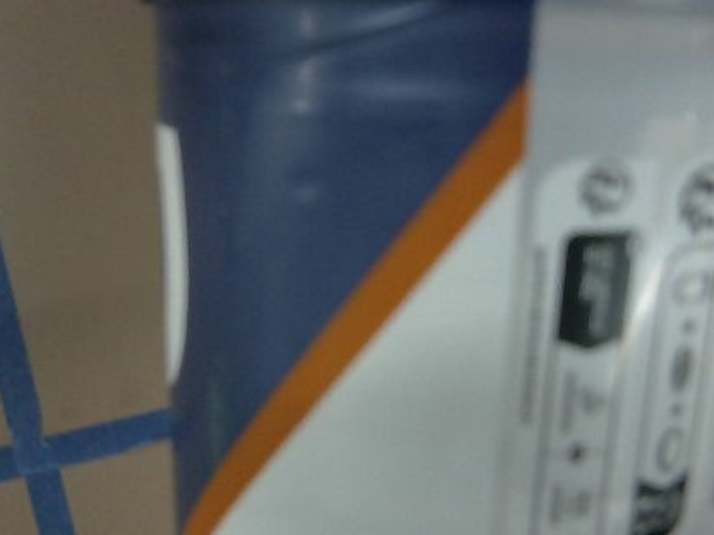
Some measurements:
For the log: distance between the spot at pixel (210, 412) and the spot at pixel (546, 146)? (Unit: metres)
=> Somewhere around 0.046 m.
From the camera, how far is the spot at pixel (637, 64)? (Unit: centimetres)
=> Maybe 7.8 cm.
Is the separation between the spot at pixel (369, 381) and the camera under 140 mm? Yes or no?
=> yes
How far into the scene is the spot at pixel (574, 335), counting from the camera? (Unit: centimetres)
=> 8.2 cm.
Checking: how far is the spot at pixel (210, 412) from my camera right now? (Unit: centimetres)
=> The spot at pixel (210, 412) sits about 8.8 cm away.
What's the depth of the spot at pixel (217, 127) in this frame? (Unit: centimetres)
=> Approximately 8.3 cm.
